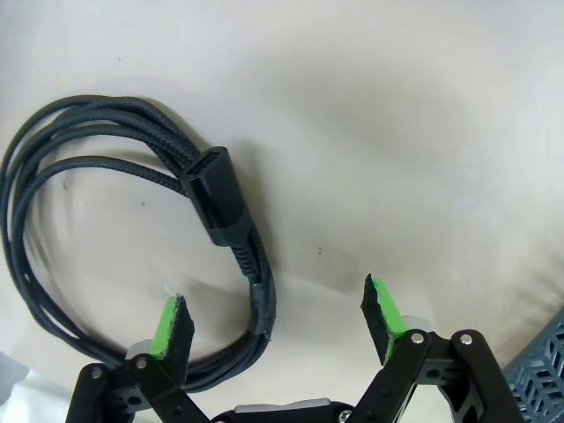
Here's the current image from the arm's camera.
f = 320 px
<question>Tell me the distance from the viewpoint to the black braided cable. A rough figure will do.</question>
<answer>104 millimeters</answer>
